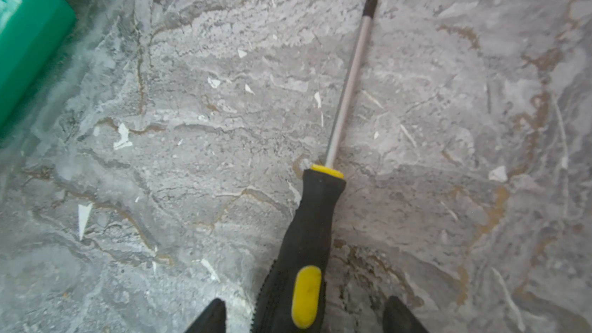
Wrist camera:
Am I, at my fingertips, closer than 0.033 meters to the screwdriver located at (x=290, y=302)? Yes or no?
yes
